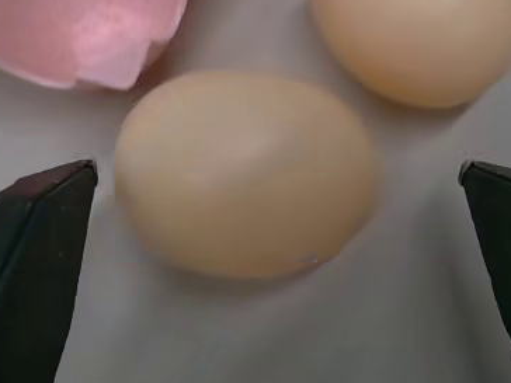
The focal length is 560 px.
- narrower than 100 millimetres, the egg seen at (247, 171)?
- yes
- What distance separates the egg seen at (247, 171) from the camera?
- about 85 millimetres
